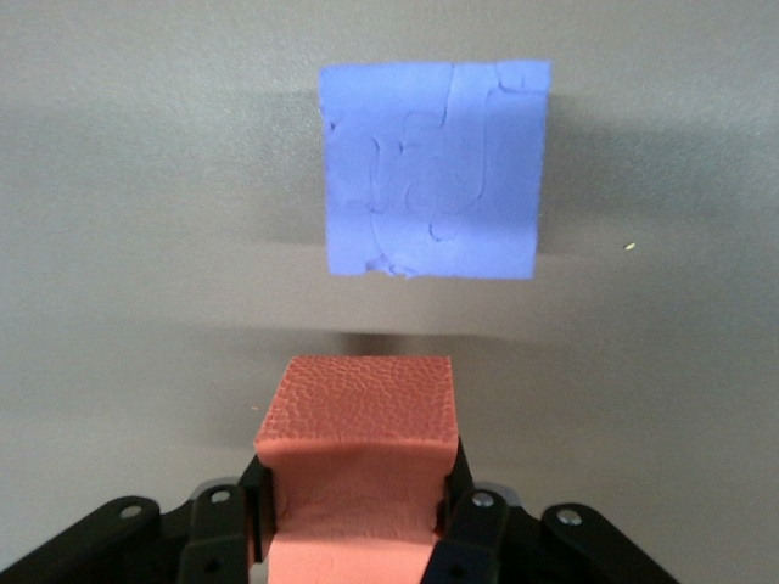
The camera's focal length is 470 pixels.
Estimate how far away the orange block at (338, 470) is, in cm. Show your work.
Real size ≈ 4.9 cm
Edges: (273, 470), (450, 470)
Size in the image = 450 - 273 = 177 px
Distance from the camera = focal length · real size / size in the image = 470 · 4.9 / 177 = 13.0 cm
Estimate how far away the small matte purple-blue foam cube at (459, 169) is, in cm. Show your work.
Real size ≈ 5.8 cm
Edges: (326, 169), (541, 169)
Size in the image = 541 - 326 = 215 px
Distance from the camera = focal length · real size / size in the image = 470 · 5.8 / 215 = 12.7 cm
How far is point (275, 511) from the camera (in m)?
0.134
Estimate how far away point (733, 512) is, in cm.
22.4
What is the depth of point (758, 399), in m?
0.205
